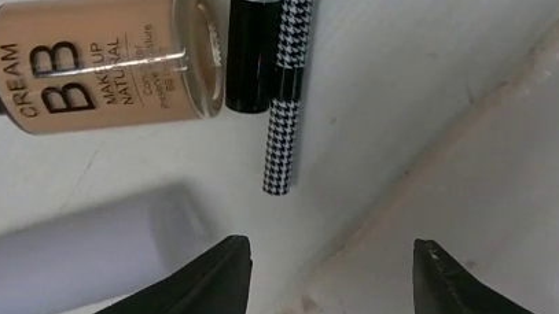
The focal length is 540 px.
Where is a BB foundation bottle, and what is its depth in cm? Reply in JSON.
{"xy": [133, 58], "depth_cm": 13.4}
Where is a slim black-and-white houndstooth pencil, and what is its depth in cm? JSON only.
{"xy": [286, 113], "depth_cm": 17.1}
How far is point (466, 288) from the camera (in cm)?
10.3
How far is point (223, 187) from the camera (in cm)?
19.2
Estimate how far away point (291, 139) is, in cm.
17.8
